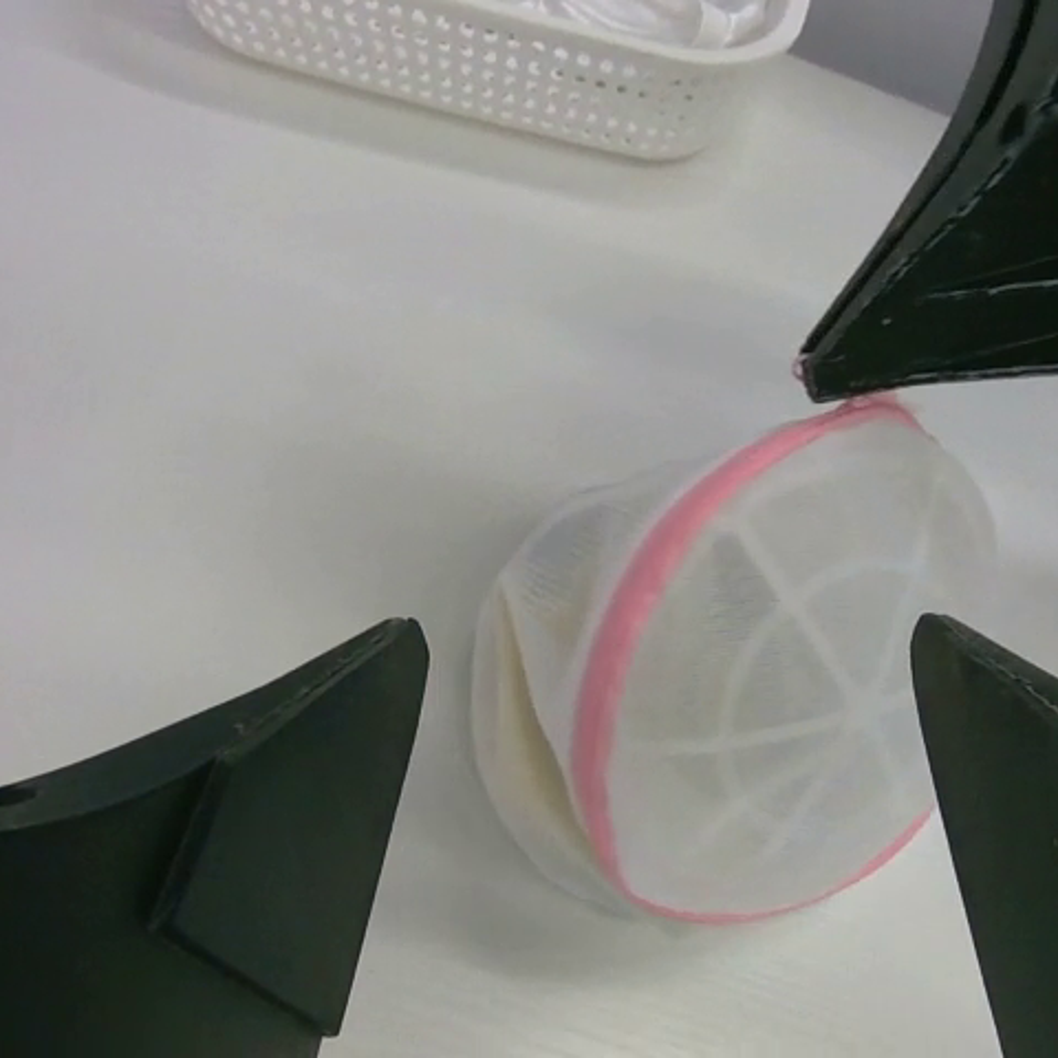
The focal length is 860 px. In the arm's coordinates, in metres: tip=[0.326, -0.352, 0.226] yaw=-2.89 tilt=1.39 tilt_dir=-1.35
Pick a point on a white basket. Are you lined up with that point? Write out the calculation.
White basket: pixel (483, 60)
Spot straight below the gripper: (606, 767)
Error right in the picture ~ -0.071 m
Error up in the picture ~ 0.362 m
Picture right, in the arm's axes = (cos(yaw), sin(yaw)) = (cos(-2.89), sin(-2.89)) = (-0.969, -0.249)
Picture up, in the arm's axes = (-sin(yaw), cos(yaw)) = (0.249, -0.969)
Move = error right * picture right + error up * picture up = -0.071 * (-0.969, -0.249) + 0.362 * (0.249, -0.969) = (0.159, -0.333) m
Goal = tip + move = (0.326, -0.352) + (0.159, -0.333) = (0.485, -0.685) m
Distance to move = sqrt(0.159**2 + (-0.333)**2) = 0.369 m
Lined up (within 0.02 m)? 0.369 >= 0.02, so no
